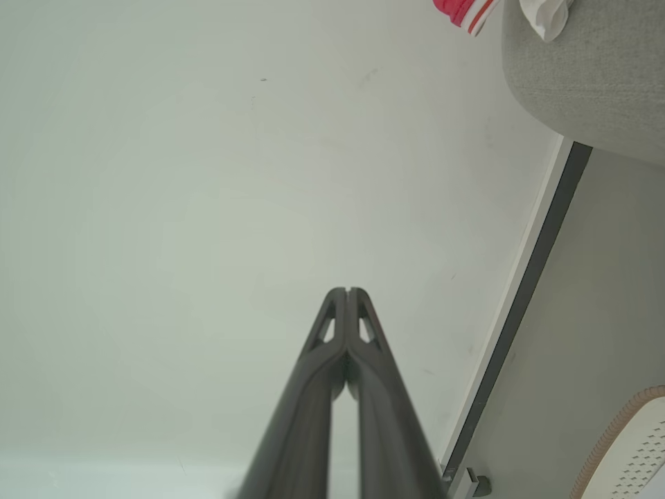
[INFO] the spot at pixel [160, 475] / the seat at [643, 77] distance: 1269 millimeters
[INFO] the spot at pixel [418, 119] rearward offset from the seat at [643, 77]: 397 millimeters
[INFO] the spot at pixel [249, 177] camera range: 615 millimeters
[INFO] the spot at pixel [273, 77] depth: 554 millimeters
[INFO] range to the spot at pixel [530, 380]: 715 millimeters
[INFO] the spot at pixel [181, 415] distance from viewpoint: 846 millimeters
[INFO] nearest to cam (the spot at pixel [460, 66]|the spot at pixel [160, 475]): the spot at pixel [460, 66]
[INFO] measured distance the spot at pixel [273, 77] to the spot at pixel [181, 415]: 806 millimeters
